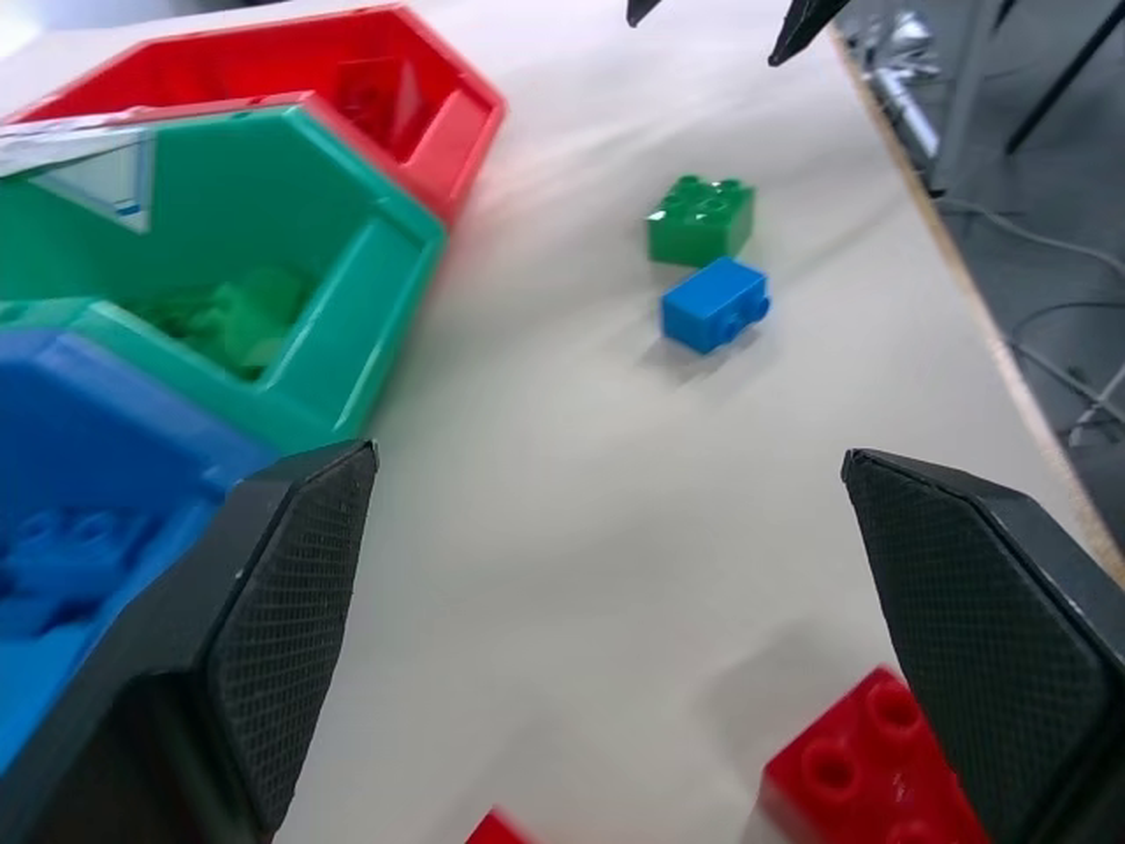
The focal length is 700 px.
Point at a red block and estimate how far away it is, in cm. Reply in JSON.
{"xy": [865, 778], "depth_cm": 11.5}
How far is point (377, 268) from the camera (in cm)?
22.5
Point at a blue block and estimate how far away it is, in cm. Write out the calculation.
Pixel: (721, 299)
Edges: (669, 337), (761, 273)
Size in the image = sqrt((761 - 669)^2 + (337 - 273)^2) = 112 px
Real size: about 3.7 cm
Depth = focal length * real size / size in the image = 700 * 3.7 / 112 = 23.1 cm
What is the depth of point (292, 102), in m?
0.232
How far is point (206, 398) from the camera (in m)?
0.158
